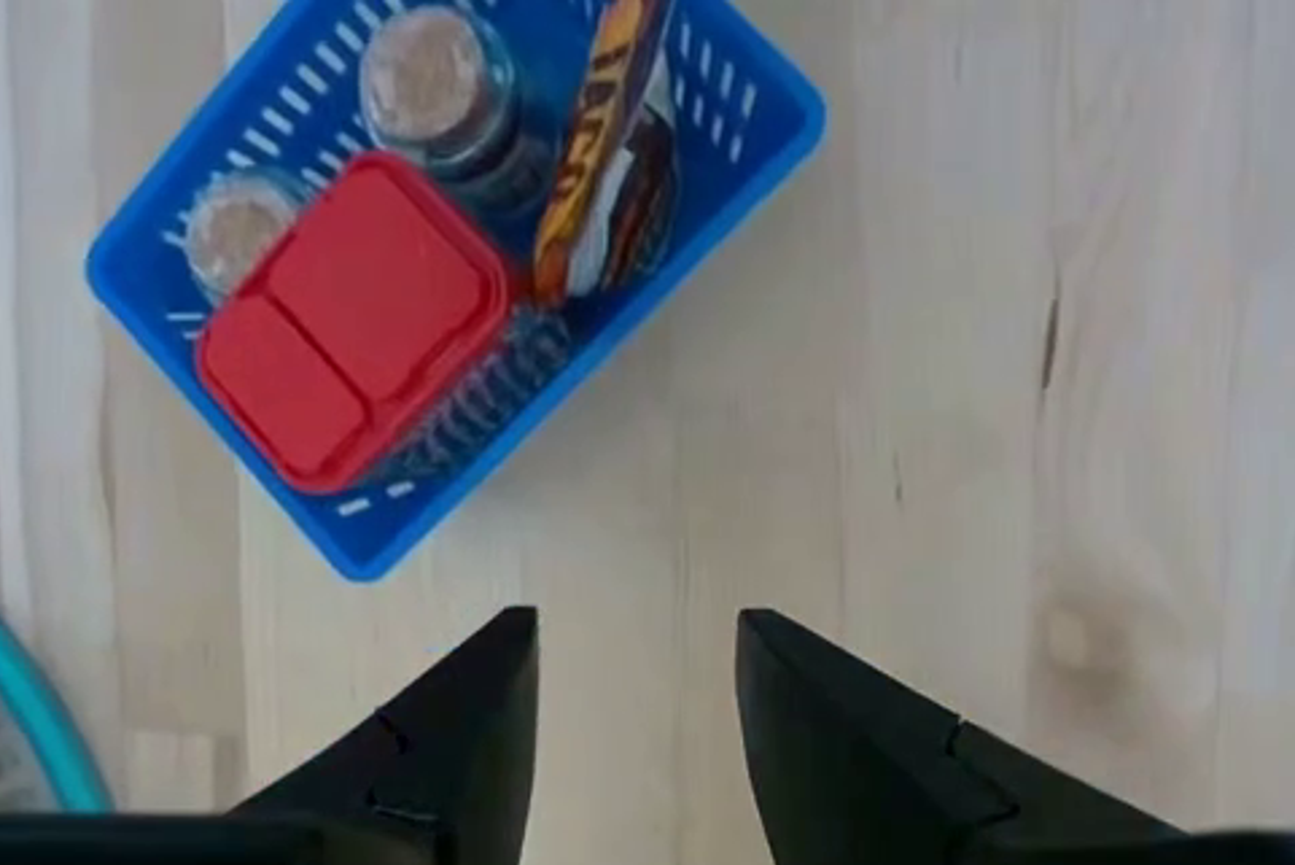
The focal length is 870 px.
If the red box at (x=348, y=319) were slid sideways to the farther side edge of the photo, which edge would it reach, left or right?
right
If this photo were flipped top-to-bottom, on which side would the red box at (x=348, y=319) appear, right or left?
left
